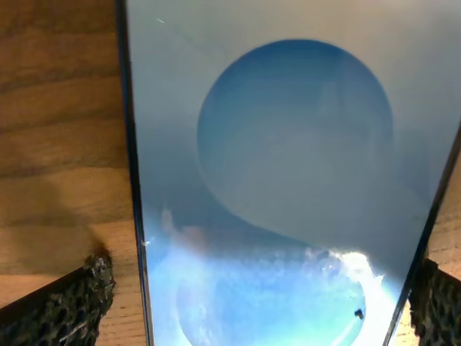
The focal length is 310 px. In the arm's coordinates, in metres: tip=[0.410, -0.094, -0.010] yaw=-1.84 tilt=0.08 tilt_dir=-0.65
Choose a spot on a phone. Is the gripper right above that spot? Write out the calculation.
Phone: pixel (302, 99)
Spot straight below the gripper: (257, 283)
Error right in the image ≈ 0.011 m
Error up in the image ≈ 0.056 m
Image right, in the arm's axes = (cos(yaw), sin(yaw)) = (cos(-1.84), sin(-1.84)) = (-0.266, -0.964)
Image up, in the arm's axes = (-sin(yaw), cos(yaw)) = (0.964, -0.266)
Move = error right * image right + error up * image up = 0.011 * (-0.266, -0.964) + 0.056 * (0.964, -0.266) = (0.051, -0.026) m
Target = tip + move = (0.410, -0.094) + (0.051, -0.026) = (0.461, -0.120) m
Distance to move = sqrt(0.051^2 + (-0.026)^2) = 0.057 m
Lined up (within 0.02 m)? 0.057 >= 0.02, so no
